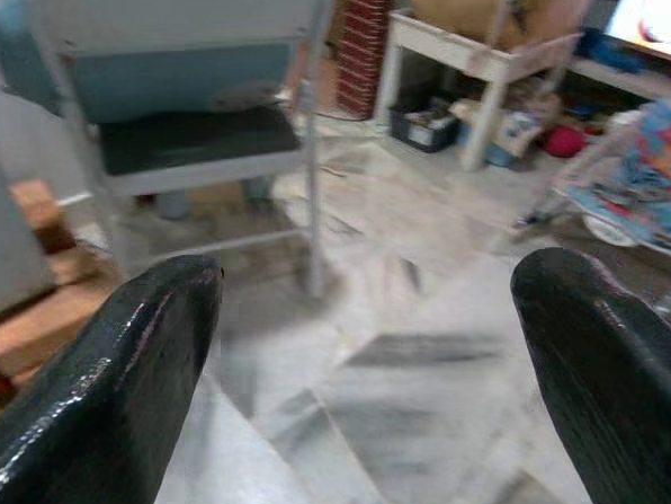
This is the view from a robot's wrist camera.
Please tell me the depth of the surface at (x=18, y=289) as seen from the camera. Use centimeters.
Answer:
76.1
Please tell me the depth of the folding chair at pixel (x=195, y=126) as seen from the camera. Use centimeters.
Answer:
86.4
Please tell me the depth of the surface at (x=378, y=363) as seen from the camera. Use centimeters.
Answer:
97.0
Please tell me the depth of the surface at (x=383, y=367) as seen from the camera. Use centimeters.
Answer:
96.4
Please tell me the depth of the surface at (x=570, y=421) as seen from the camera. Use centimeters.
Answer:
8.3
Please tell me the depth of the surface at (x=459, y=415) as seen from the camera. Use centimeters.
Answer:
90.0
